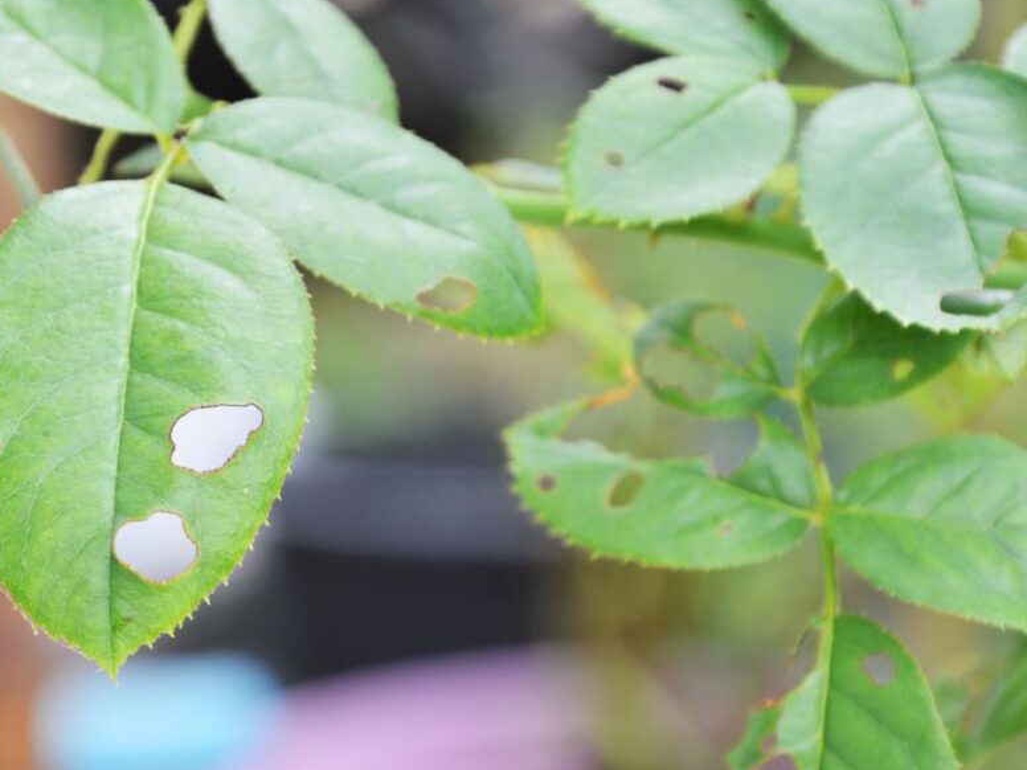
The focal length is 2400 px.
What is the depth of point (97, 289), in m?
0.266
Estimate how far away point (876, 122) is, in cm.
29.2
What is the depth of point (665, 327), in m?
0.335
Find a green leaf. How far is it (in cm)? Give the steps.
Location: (122, 406)
Endpoints: (77, 646), (167, 187)
Span in the image = sqrt((167 - 77)^2 + (646 - 187)^2) = 468 px
Physical span ≈ 5.1 cm
Distance from the camera = focal length * physical span / span in the image = 2400 * 5.1 / 468 = 26.2 cm
